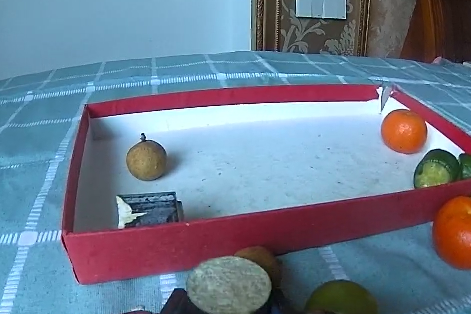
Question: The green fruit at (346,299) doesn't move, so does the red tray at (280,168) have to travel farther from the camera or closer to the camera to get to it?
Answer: closer

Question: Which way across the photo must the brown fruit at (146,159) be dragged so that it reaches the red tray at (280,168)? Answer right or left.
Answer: right

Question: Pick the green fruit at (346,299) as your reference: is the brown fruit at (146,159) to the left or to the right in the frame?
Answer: left

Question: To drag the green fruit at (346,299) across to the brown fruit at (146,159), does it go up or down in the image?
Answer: up

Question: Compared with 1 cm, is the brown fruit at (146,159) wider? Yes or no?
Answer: yes

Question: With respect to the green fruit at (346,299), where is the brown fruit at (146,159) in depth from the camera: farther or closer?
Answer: farther

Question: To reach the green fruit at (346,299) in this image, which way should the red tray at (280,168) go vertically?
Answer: down

